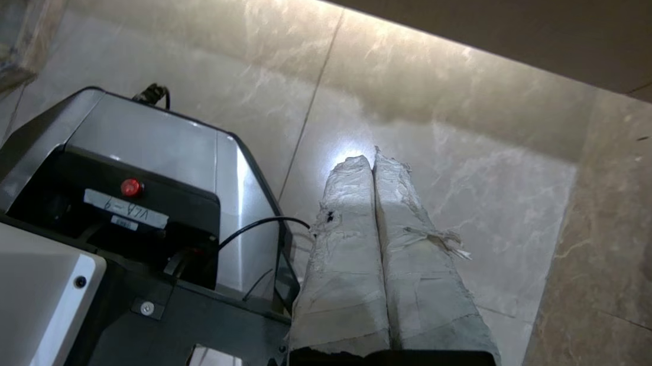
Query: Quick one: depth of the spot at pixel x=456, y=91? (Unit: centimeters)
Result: The range from the camera to the spot at pixel x=456, y=91 is 82.0 cm.
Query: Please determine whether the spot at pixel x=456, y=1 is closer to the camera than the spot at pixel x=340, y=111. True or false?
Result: true
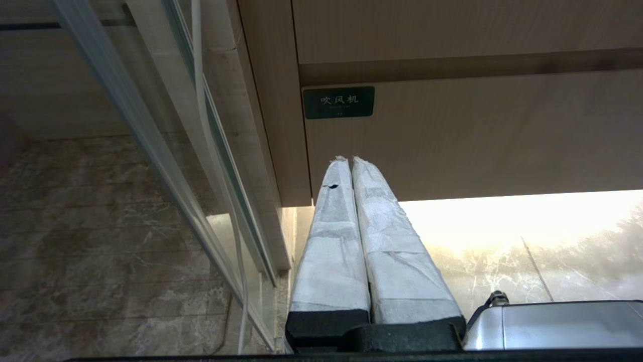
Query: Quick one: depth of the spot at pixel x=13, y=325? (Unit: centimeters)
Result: The range from the camera to the spot at pixel x=13, y=325 is 69.2 cm.
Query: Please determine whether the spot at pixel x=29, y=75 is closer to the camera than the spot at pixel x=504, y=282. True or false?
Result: false
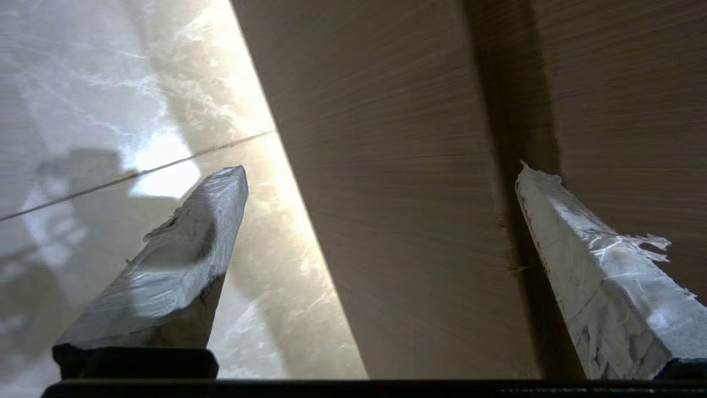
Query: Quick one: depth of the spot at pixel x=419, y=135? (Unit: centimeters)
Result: The range from the camera to the spot at pixel x=419, y=135 is 20.8 cm.
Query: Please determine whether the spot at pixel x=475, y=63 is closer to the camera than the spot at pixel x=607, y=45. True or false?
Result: false
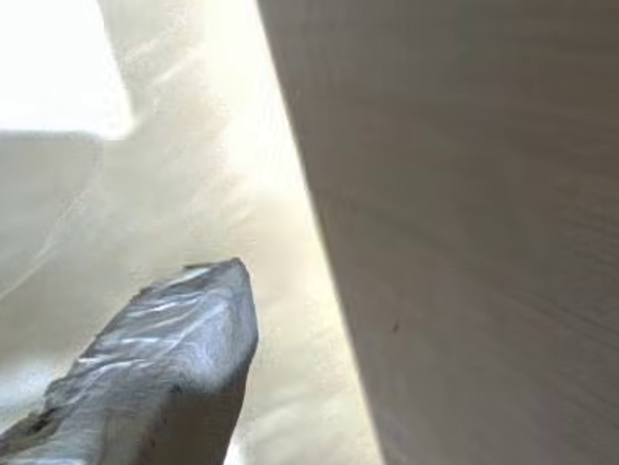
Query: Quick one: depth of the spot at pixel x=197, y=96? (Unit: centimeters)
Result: The range from the camera to the spot at pixel x=197, y=96 is 53.6 cm.
